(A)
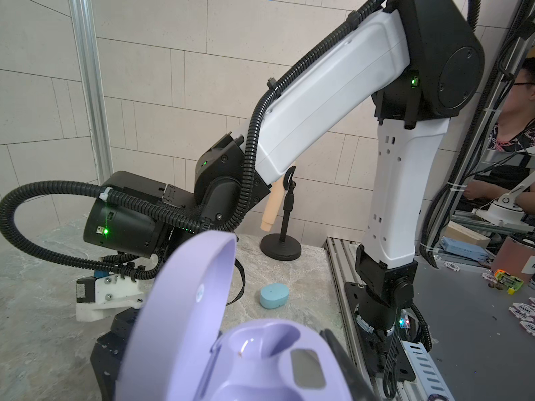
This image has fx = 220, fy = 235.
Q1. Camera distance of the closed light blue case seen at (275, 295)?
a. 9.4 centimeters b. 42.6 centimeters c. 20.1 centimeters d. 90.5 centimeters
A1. b

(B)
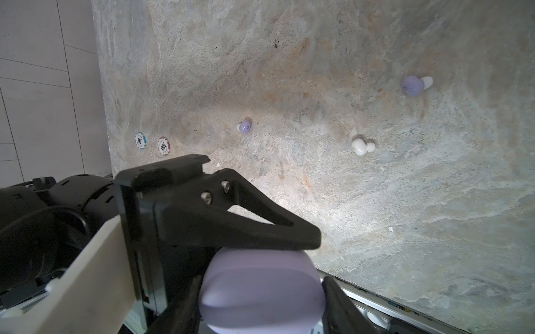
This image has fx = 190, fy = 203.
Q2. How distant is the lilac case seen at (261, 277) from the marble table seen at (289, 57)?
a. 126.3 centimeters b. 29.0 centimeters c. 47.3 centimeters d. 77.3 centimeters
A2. b

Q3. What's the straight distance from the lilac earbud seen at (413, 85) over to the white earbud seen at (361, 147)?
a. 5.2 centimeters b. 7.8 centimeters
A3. b

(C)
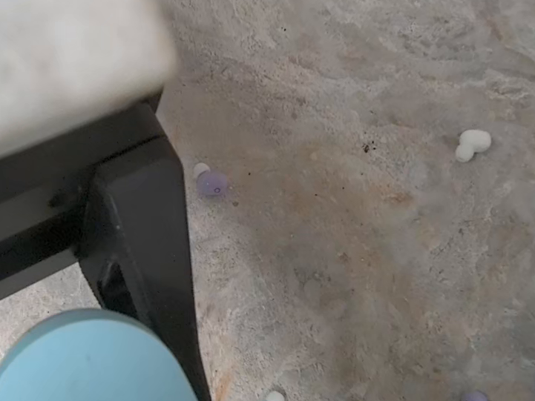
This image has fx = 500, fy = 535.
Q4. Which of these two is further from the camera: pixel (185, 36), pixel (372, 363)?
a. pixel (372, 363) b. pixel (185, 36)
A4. b

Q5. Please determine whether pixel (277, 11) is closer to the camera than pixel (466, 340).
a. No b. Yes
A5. a

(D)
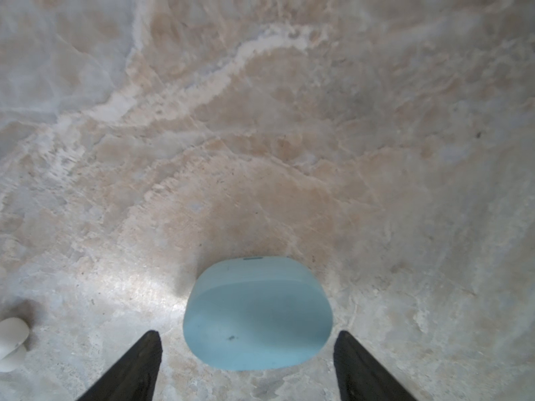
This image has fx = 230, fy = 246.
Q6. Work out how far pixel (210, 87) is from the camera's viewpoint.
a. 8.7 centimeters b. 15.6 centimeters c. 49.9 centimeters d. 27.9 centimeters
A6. a

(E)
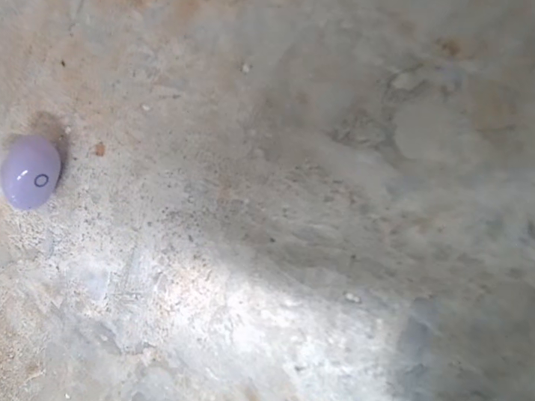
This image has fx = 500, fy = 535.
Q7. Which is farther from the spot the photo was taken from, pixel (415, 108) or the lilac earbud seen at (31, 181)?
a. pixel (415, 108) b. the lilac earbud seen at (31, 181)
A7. b

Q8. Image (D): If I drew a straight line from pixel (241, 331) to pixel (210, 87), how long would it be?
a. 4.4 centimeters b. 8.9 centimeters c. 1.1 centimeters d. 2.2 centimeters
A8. b

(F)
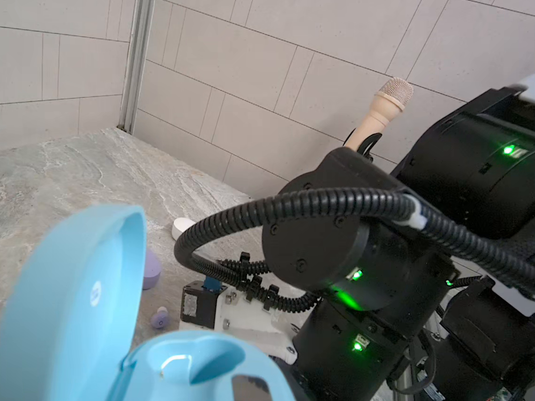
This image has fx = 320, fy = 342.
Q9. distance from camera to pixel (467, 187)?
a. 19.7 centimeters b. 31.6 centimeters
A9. a

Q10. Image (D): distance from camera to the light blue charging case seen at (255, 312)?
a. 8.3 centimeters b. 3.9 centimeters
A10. a

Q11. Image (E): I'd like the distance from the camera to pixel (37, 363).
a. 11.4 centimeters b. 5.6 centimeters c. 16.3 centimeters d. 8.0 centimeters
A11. c

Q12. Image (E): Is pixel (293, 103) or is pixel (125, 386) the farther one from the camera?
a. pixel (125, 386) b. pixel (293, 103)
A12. a

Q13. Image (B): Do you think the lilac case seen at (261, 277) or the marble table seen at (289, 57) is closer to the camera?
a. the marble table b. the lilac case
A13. b

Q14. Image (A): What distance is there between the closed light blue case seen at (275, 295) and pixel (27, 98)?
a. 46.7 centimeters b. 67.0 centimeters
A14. b

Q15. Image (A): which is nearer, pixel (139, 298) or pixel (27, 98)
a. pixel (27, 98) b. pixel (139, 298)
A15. b

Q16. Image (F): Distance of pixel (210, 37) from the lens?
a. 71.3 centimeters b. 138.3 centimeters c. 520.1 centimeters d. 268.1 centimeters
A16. a

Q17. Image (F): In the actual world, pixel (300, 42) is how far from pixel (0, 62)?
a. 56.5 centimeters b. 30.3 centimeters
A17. a

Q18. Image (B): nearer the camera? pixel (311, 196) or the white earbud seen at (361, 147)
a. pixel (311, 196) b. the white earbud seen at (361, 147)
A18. b

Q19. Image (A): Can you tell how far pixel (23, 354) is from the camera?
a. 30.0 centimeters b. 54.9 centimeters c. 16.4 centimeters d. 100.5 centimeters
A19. a

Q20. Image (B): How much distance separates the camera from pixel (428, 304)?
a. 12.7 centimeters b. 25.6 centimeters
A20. b

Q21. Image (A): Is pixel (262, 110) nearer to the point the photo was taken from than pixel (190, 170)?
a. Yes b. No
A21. a

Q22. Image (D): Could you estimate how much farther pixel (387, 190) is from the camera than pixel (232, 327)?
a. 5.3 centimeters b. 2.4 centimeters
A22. b

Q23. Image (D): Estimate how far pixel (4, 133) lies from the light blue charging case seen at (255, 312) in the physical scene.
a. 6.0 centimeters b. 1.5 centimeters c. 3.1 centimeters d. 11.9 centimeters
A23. d

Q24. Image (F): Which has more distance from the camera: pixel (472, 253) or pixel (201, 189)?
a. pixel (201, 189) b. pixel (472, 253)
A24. a

